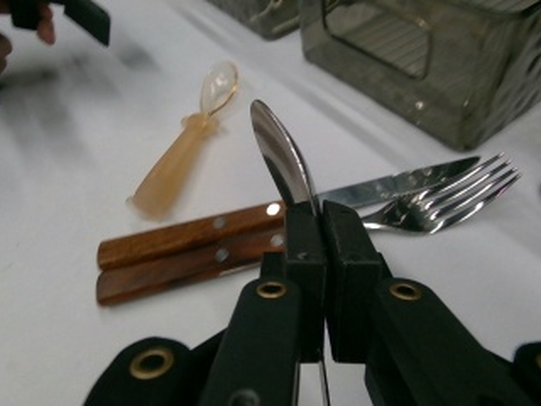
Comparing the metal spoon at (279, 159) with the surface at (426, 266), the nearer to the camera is the metal spoon at (279, 159).
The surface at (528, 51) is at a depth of 0.162m.
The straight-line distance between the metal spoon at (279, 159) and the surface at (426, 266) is 0.088m.
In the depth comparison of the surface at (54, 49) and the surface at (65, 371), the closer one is the surface at (65, 371).
